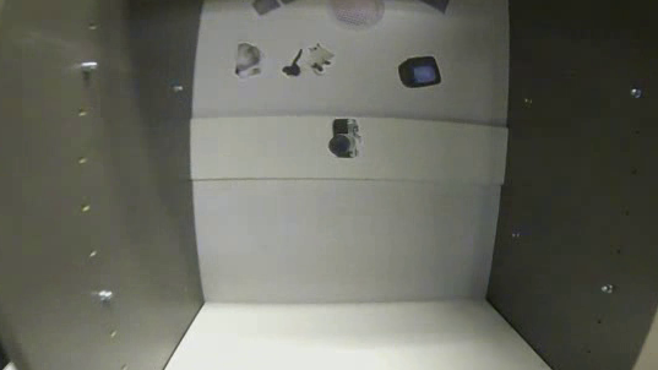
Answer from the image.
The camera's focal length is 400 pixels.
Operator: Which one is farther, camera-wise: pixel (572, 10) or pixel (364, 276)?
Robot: pixel (364, 276)
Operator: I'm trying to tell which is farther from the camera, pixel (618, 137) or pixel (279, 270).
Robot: pixel (279, 270)
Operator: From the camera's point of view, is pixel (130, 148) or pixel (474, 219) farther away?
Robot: pixel (474, 219)
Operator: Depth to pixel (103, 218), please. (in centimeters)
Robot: 23.1
